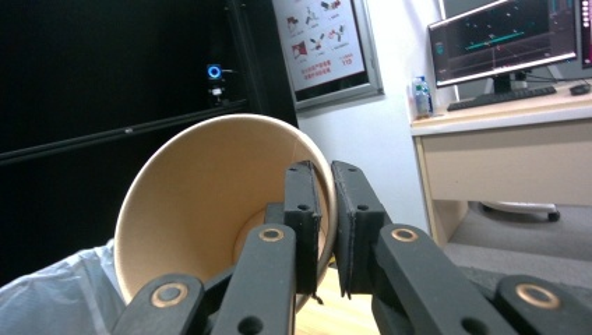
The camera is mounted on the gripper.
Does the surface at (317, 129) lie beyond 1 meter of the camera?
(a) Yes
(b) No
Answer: a
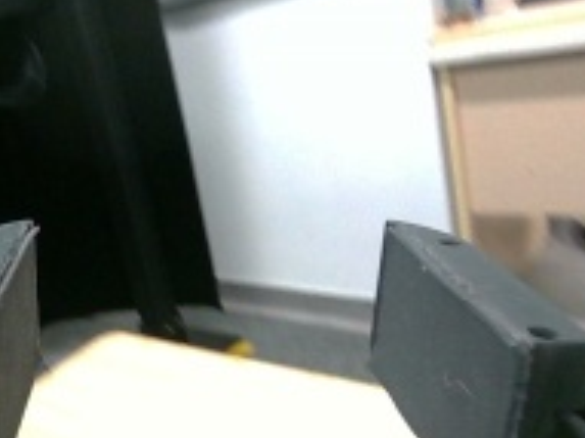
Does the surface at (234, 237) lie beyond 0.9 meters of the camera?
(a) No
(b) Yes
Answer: b
